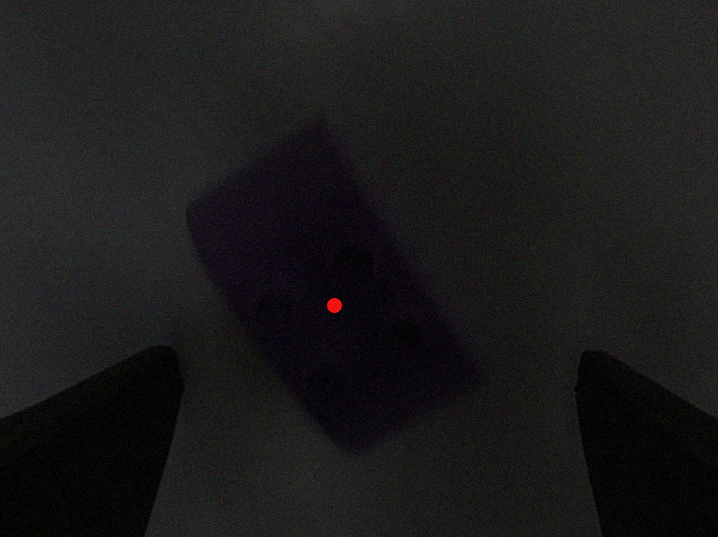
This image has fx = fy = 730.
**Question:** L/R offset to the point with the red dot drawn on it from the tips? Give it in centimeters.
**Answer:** Left by 0.6 centimetres

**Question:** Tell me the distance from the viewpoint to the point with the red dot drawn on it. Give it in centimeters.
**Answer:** 12.9 centimetres

